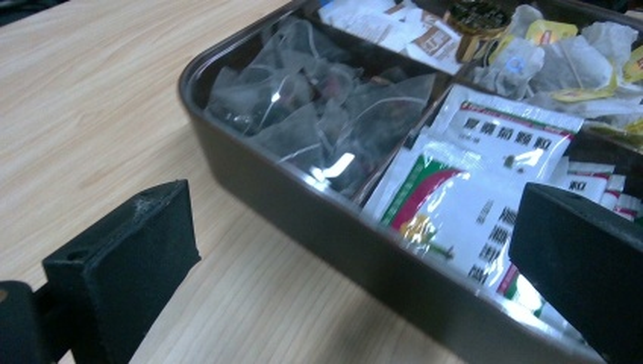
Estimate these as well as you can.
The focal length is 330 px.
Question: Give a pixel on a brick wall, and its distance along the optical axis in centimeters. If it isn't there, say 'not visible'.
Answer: not visible

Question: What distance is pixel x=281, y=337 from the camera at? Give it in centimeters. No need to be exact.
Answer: About 16 cm.

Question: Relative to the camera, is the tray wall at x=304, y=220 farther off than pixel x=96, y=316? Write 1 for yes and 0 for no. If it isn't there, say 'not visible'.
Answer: 1

